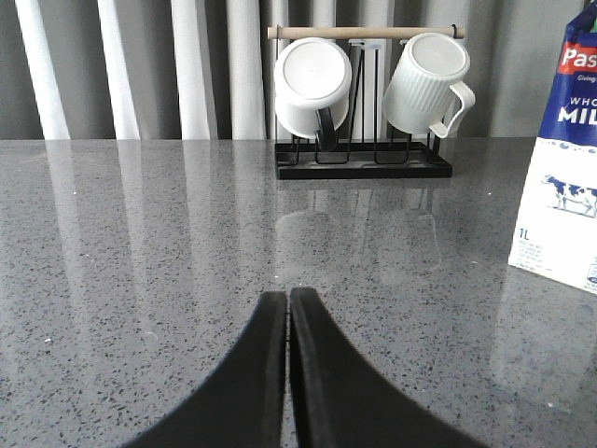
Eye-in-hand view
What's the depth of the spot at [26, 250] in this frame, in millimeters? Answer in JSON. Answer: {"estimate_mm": 398}
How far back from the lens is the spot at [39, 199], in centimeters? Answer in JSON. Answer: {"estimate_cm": 50.7}
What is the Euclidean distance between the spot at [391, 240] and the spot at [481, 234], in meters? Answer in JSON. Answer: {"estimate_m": 0.087}
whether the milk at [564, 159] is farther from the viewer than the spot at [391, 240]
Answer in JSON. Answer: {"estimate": false}
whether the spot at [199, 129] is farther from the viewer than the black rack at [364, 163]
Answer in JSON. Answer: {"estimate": true}
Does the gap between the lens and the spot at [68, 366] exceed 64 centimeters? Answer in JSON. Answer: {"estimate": false}
